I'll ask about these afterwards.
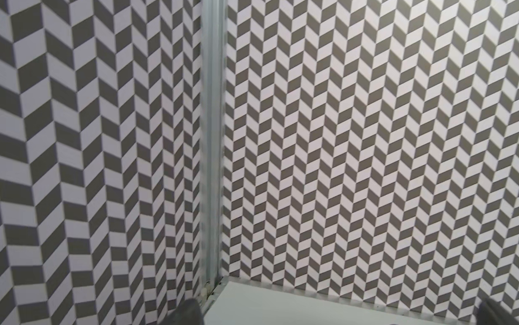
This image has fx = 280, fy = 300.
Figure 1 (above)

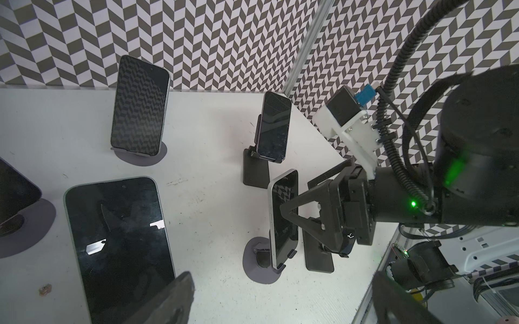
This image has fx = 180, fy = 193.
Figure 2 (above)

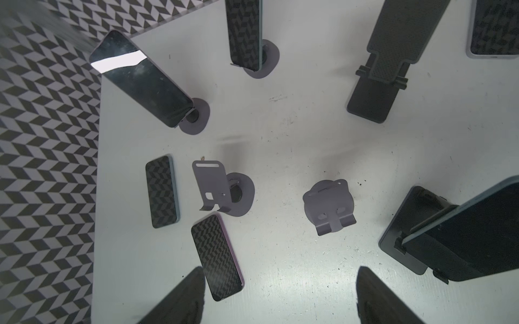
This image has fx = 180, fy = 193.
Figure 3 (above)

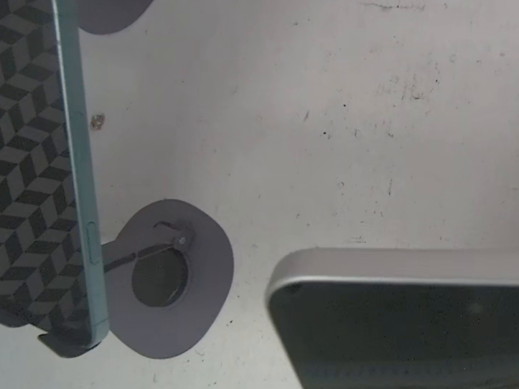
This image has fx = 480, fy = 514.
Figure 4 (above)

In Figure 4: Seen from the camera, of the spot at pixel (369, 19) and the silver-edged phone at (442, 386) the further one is the spot at pixel (369, 19).
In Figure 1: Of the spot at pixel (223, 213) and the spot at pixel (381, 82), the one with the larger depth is the spot at pixel (223, 213).
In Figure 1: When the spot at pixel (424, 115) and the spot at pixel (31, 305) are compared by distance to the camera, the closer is the spot at pixel (31, 305).
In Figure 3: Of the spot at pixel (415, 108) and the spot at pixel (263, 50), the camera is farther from the spot at pixel (263, 50).
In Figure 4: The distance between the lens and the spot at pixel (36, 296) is 24.1 cm.
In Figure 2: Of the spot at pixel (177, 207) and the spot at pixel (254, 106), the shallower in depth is the spot at pixel (177, 207).
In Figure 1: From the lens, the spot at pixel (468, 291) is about 49.5 cm away.
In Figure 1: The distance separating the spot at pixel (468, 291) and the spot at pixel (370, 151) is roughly 32.8 cm.
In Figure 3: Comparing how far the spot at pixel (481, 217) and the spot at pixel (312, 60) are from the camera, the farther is the spot at pixel (312, 60).
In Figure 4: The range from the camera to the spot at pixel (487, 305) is 8.3 cm.
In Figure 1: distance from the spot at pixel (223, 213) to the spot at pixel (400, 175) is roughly 36.8 cm
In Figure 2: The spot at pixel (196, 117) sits 52.0 cm from the camera.
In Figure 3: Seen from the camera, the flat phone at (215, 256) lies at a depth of 36.9 cm.
